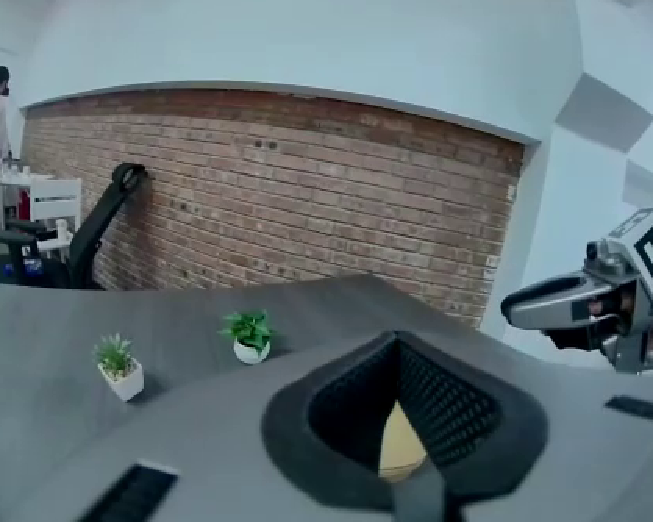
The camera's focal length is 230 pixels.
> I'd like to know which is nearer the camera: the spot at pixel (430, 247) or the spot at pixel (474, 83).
the spot at pixel (474, 83)
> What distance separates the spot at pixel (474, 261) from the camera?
34.2 inches
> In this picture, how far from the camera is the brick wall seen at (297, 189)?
39.1 inches
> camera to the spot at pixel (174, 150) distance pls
44.4 inches
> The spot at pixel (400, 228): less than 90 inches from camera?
yes
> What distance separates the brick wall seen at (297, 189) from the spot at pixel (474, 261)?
32.3 inches
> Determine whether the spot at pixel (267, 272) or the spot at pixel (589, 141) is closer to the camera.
the spot at pixel (589, 141)
